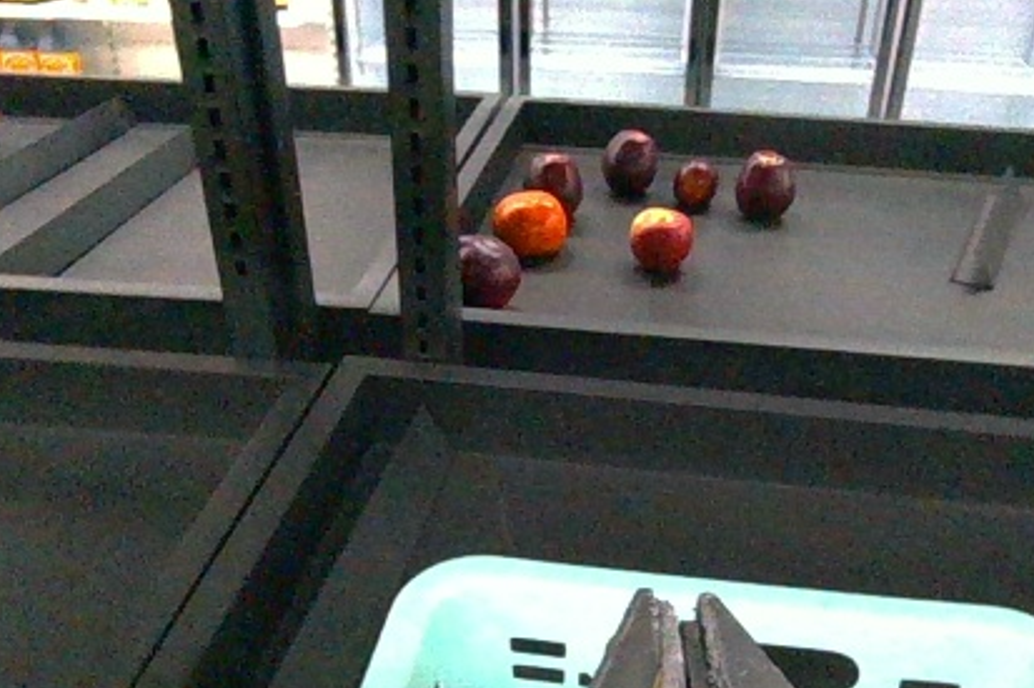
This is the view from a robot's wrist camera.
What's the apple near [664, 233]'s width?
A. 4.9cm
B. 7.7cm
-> B
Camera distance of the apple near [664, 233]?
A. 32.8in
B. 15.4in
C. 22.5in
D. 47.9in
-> D
